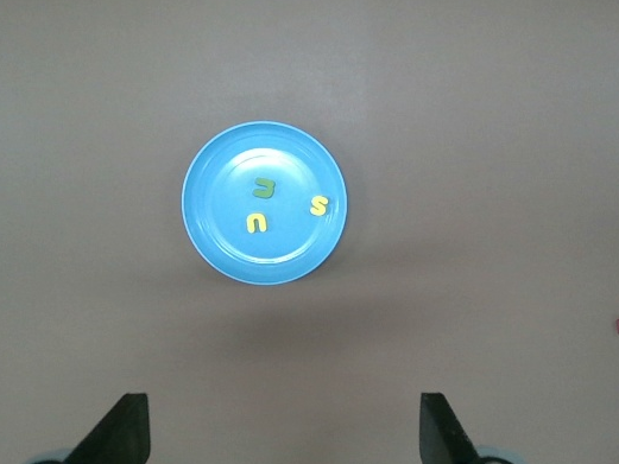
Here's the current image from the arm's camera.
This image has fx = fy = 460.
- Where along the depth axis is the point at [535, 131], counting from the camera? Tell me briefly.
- Somewhere near 57.0 cm.
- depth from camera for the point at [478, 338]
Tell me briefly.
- About 60.8 cm from the camera.
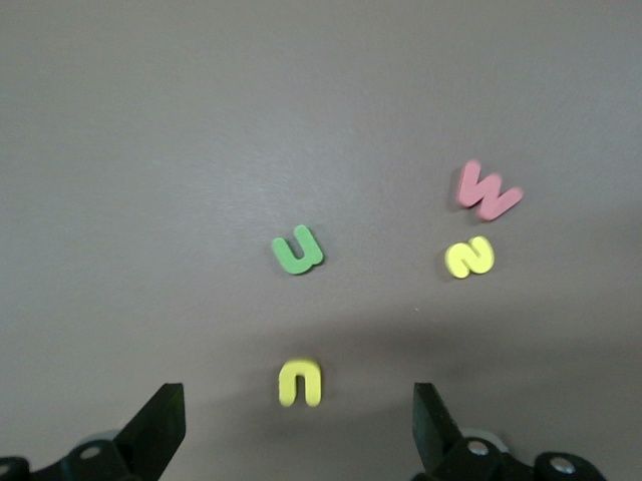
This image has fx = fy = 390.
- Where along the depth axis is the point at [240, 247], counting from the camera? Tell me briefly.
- Somewhere near 22.6 cm.
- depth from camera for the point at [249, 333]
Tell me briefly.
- About 22.4 cm from the camera.
